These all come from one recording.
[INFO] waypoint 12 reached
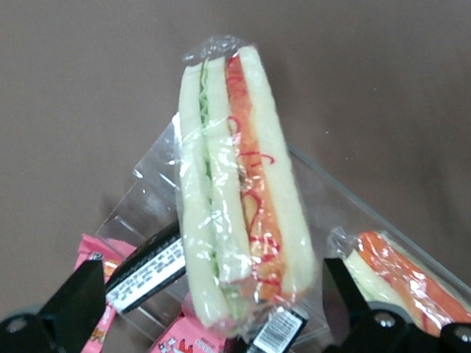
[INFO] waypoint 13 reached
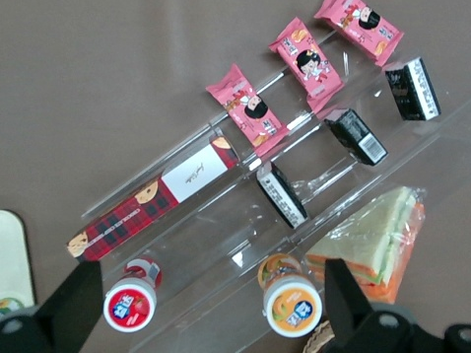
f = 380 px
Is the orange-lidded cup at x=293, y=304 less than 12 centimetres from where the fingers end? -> No
